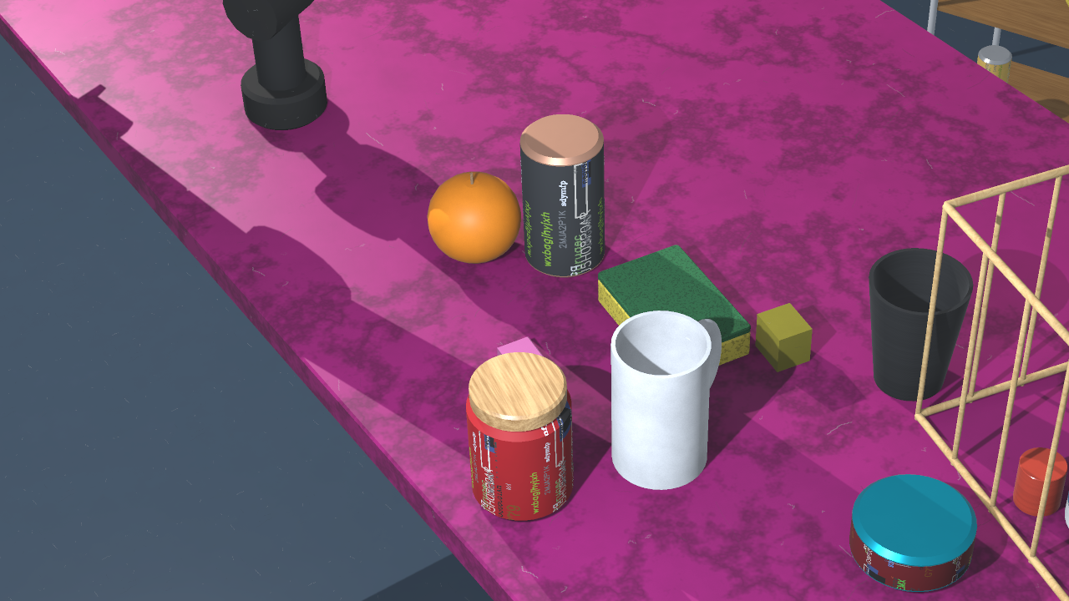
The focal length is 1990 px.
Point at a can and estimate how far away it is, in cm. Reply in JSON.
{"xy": [913, 532], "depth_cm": 135.5}
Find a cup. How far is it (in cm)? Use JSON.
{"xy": [908, 328], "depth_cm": 144.2}
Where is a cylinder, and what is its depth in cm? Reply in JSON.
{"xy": [1036, 480], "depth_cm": 138.7}
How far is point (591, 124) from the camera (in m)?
1.572
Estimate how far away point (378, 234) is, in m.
1.670
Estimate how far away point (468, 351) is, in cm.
155.7
